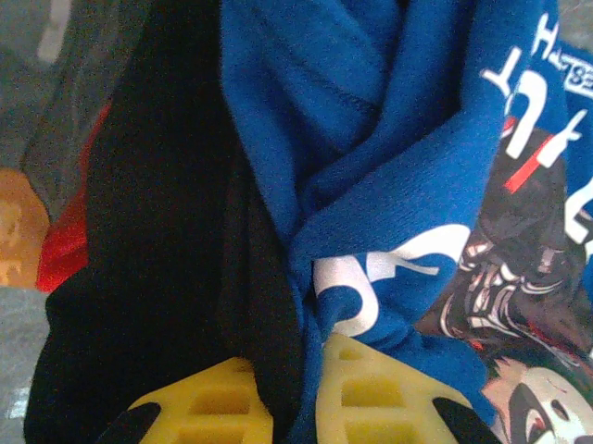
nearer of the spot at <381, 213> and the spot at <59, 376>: The spot at <381, 213>
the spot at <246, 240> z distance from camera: 79mm
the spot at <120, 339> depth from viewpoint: 104mm
